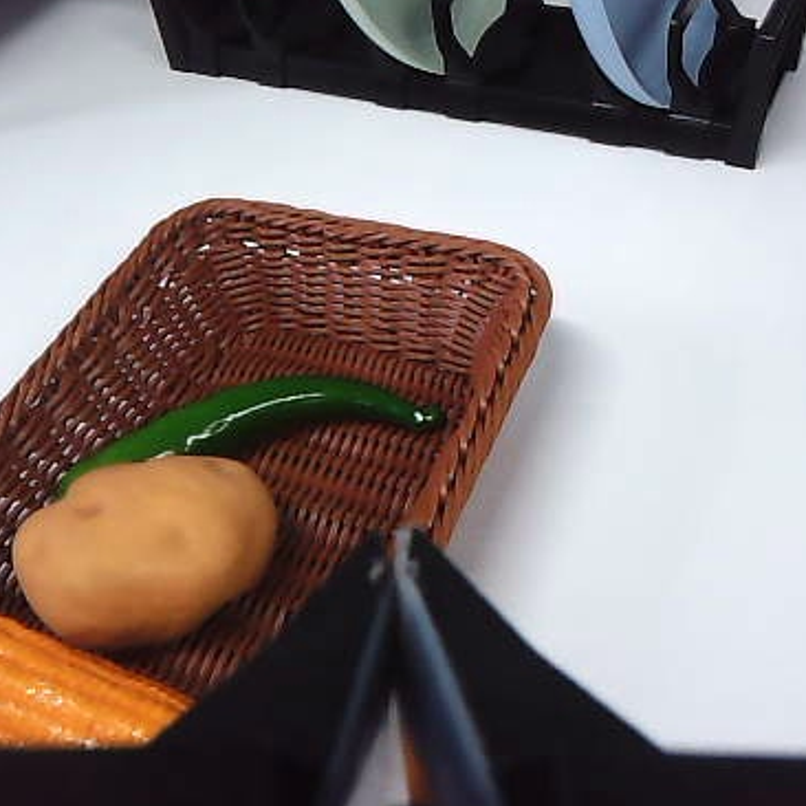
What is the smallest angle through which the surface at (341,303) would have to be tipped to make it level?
roughly 71°

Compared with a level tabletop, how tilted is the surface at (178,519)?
roughly 16°

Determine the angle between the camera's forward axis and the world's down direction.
roughly 43°

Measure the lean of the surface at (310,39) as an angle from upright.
roughly 88°

